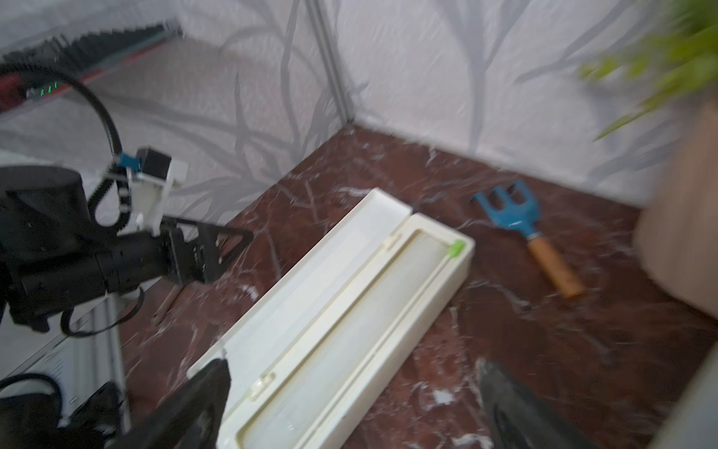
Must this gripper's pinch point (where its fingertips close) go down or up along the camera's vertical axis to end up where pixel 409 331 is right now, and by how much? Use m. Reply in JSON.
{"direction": "down", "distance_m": 0.055}

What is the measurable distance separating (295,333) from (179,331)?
0.283 meters

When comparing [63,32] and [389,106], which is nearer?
[63,32]

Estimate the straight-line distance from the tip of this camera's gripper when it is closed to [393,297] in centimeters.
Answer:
21.1

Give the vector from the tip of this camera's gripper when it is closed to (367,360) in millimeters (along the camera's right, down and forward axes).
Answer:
(17, 79, 167)

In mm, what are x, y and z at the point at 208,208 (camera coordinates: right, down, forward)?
(-354, -41, 629)

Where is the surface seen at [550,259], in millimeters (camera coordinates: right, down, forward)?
(261, 41, 329)

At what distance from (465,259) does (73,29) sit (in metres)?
0.632

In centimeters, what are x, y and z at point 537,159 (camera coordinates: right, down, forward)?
(34.1, -11.4, 45.9)

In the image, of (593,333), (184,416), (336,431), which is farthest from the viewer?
(593,333)

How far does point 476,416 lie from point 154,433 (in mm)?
317

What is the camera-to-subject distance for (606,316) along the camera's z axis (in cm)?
29.5

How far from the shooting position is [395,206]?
372mm

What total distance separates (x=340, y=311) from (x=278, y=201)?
0.370 metres

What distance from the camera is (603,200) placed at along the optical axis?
381 mm

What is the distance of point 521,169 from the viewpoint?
0.471 metres

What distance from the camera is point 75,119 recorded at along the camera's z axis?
0.432m

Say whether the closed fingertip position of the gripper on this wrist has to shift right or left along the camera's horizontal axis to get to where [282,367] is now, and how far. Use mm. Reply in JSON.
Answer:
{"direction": "left", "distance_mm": 77}

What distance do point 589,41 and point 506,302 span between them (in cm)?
33.3

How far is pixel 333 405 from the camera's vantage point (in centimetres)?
25.0

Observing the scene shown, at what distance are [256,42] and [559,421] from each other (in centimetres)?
70.0

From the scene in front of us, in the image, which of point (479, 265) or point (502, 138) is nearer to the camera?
point (479, 265)

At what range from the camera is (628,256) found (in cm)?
32.6

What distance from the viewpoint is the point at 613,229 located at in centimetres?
35.1

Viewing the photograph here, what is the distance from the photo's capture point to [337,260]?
1.137 feet

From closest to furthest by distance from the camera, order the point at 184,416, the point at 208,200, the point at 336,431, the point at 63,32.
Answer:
the point at 184,416 < the point at 336,431 < the point at 63,32 < the point at 208,200

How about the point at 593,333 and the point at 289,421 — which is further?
the point at 593,333
